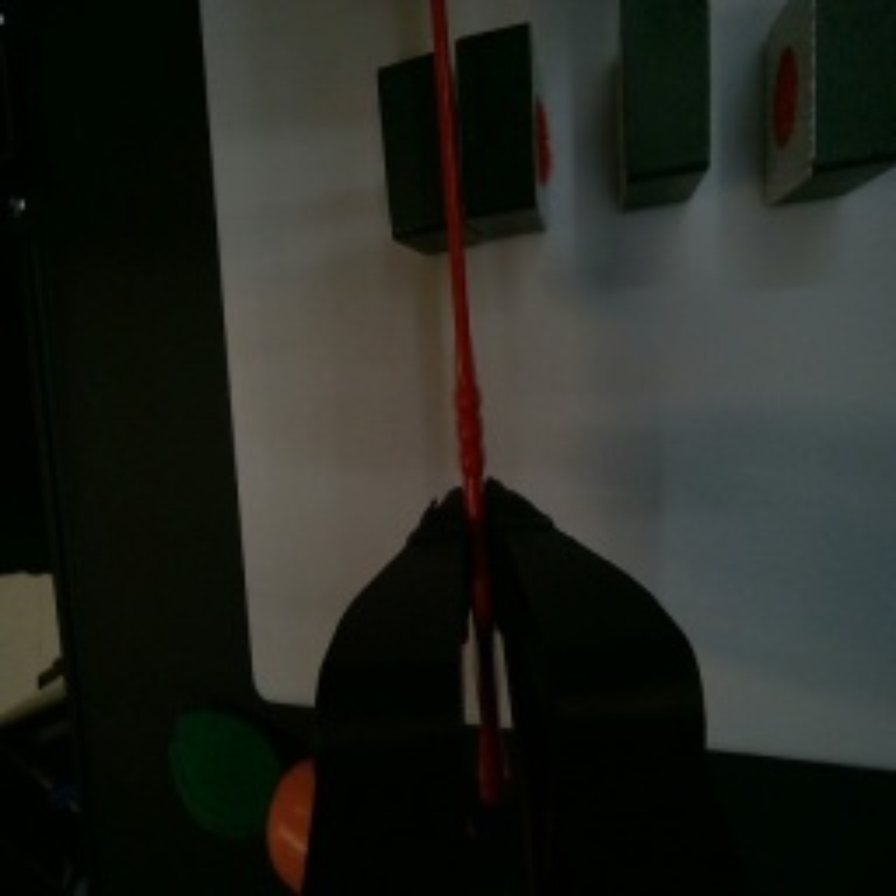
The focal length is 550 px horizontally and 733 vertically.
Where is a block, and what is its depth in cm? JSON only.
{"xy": [663, 43], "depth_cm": 14.4}
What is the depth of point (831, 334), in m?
0.171
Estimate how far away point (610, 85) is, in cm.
18.2
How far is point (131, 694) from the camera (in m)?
0.264
